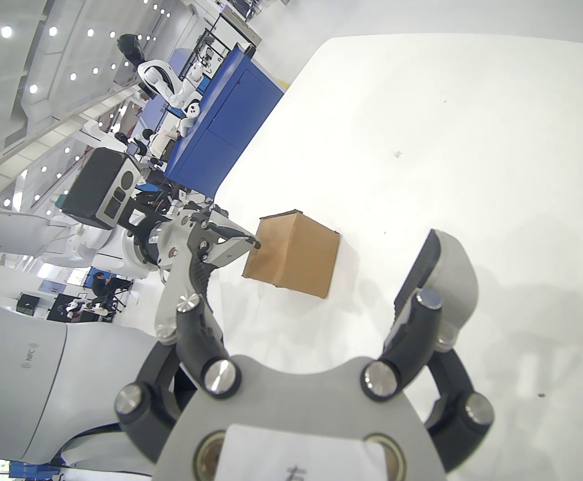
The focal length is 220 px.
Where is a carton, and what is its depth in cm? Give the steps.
Pixel: (296, 254)
Edge pixels: (284, 288), (305, 215)
Apparent size = √((305 − 284)² + (288 − 215)²) = 76 px
Physical size ≈ 8.2 cm
Depth = focal length × physical size ÷ apparent size = 220 × 8.2 ÷ 76 = 23.7 cm
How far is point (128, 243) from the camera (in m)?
0.26
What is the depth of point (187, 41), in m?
4.49
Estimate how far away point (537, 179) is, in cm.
16.6
